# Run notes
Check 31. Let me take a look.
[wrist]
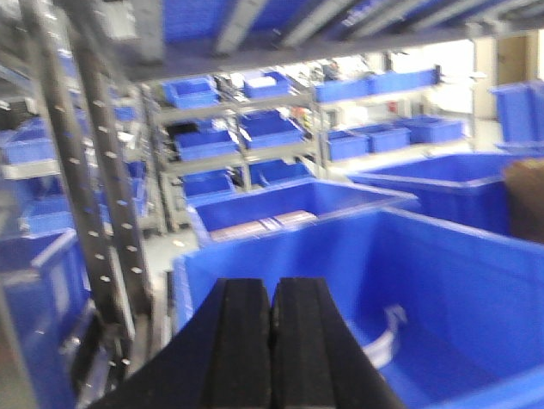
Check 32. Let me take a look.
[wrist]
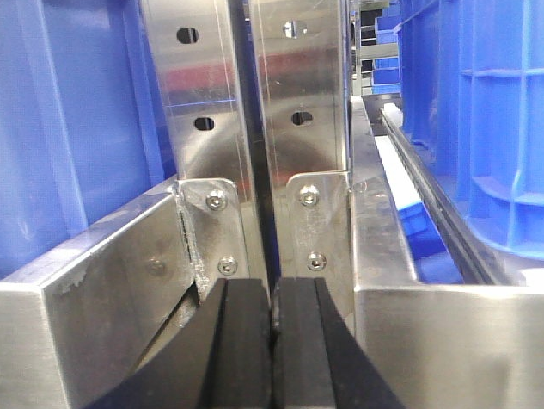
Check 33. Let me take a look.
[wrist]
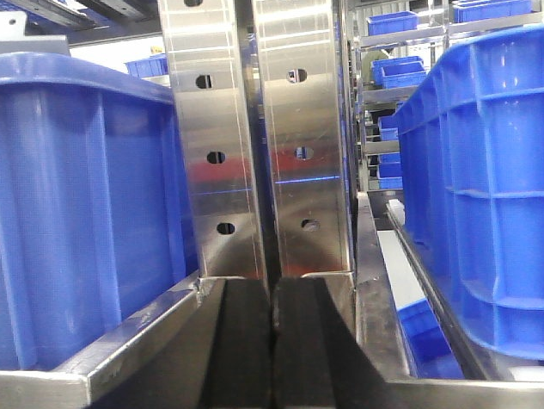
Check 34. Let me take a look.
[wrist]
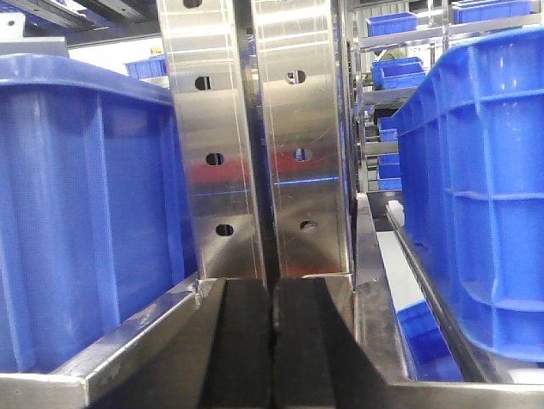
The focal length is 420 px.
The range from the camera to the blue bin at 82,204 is 25 centimetres.
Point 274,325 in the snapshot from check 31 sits 10 centimetres from the camera.
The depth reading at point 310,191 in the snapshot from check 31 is 107 centimetres.
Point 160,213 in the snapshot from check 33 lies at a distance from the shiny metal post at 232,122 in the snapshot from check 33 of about 11 centimetres.
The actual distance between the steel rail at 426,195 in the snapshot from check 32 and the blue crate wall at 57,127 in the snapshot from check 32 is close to 33 centimetres.
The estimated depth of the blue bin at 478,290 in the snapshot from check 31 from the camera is 46 centimetres.
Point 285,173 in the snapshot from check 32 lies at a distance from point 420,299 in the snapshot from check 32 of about 14 centimetres.
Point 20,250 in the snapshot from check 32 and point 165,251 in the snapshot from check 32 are 9 centimetres apart.
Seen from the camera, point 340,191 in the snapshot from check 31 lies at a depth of 92 centimetres.
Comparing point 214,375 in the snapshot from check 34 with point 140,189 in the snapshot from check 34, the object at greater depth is point 140,189 in the snapshot from check 34.
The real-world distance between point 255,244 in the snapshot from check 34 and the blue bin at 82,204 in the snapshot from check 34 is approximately 12 centimetres.
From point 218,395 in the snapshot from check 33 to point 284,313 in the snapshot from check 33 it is 3 centimetres.
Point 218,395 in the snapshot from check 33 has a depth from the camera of 7 centimetres.
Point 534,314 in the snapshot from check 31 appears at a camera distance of 40 centimetres.
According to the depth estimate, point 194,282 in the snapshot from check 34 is 35 centimetres from the camera.
